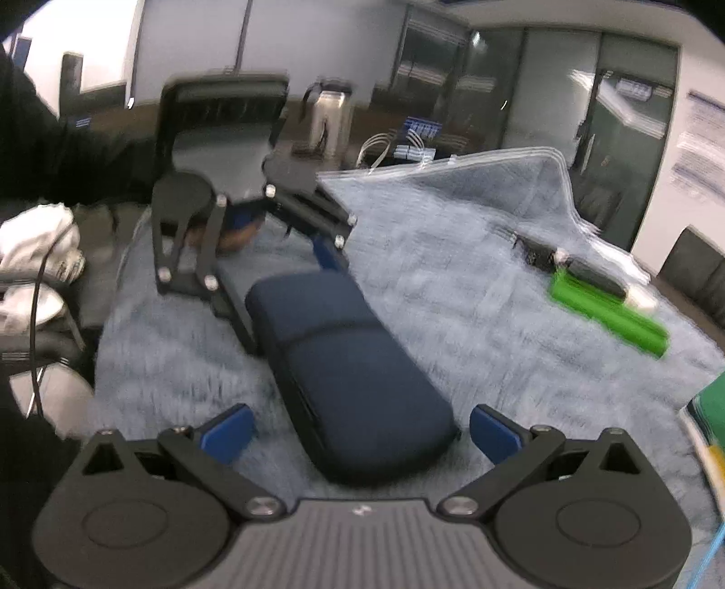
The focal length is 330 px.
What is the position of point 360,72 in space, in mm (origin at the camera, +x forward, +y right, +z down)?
(2899, -25, -2779)

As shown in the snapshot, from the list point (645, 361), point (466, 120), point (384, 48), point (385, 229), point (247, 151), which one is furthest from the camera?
point (466, 120)

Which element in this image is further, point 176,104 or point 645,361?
point 645,361

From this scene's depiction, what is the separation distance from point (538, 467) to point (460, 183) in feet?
1.79

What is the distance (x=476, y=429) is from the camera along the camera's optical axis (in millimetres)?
117

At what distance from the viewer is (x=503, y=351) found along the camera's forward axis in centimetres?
22.1

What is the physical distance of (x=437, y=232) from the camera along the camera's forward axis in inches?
14.52

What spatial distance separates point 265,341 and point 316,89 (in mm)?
1008

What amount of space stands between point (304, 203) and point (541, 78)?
3863 mm

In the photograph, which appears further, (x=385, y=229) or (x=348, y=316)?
(x=385, y=229)

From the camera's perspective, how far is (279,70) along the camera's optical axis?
2.66 meters

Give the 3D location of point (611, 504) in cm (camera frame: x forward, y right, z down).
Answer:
(4.5, 4.8, 3.4)

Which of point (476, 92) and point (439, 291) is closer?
point (439, 291)

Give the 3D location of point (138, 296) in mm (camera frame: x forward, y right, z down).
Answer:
(200, -159, -23)

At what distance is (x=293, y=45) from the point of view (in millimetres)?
2531

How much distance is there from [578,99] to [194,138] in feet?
11.75

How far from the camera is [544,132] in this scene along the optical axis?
2.63 m

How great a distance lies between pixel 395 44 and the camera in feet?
9.05

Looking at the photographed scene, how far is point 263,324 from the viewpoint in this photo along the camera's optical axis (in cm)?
17.0

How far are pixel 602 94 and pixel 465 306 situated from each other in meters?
3.40

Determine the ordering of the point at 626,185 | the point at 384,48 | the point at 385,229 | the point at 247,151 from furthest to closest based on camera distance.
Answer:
1. the point at 384,48
2. the point at 626,185
3. the point at 385,229
4. the point at 247,151

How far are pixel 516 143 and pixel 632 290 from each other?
3.50 metres

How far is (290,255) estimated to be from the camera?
277 millimetres
